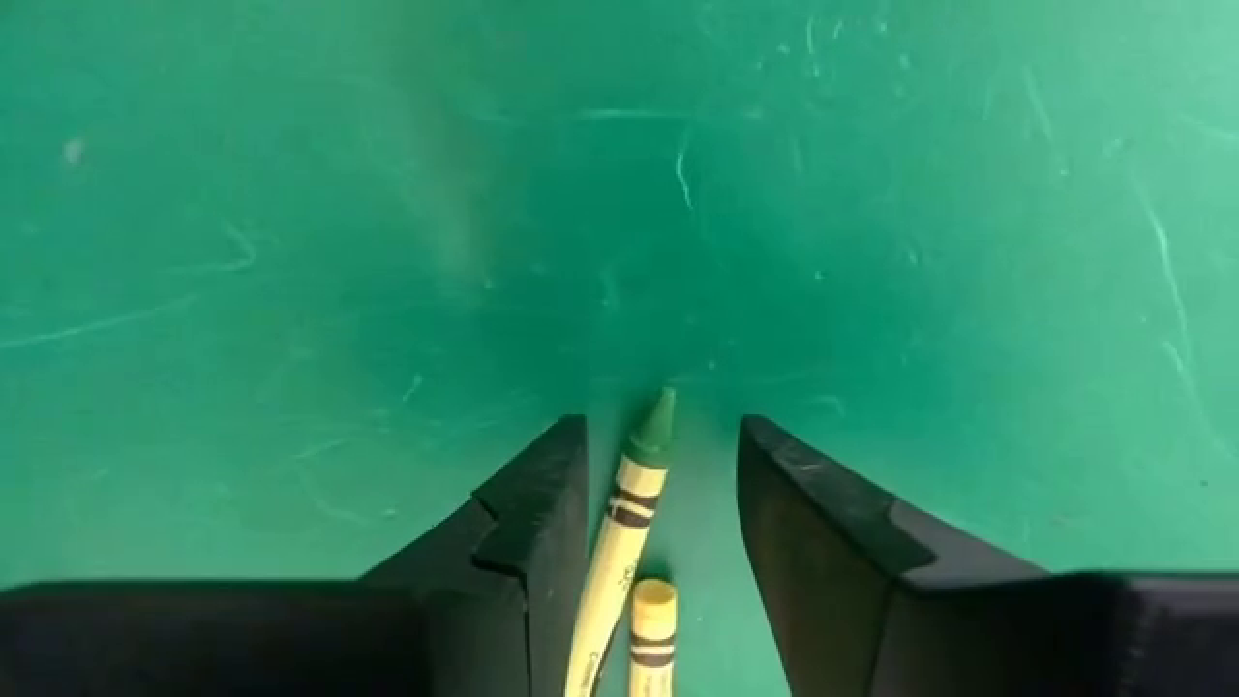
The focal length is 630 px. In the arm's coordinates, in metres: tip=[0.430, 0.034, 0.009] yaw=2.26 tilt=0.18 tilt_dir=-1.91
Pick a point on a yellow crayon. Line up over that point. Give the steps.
Yellow crayon: at (643, 463)
Where the gripper would land: (675, 442)
Offset right in the image ≈ -0.005 m
Offset up in the image ≈ -0.003 m
Image right, in the arm's axes = (cos(yaw), sin(yaw)) = (cos(2.26), sin(2.26)) = (-0.636, 0.772)
Image up, in the arm's axes = (-sin(yaw), cos(yaw)) = (-0.772, -0.636)
Move = offset right * image right + offset up * image up = -0.005 * (-0.636, 0.772) + (-0.003) * (-0.772, -0.636) = (0.005, -0.002) m
Target = tip + move = (0.430, 0.034) + (0.005, -0.002) = (0.435, 0.032) m
Distance to move = sqrt(0.005^2 + (-0.002)^2) = 0.005 m
Lined up before the move (within 0.02 m)? 0.005 < 0.02, so yes
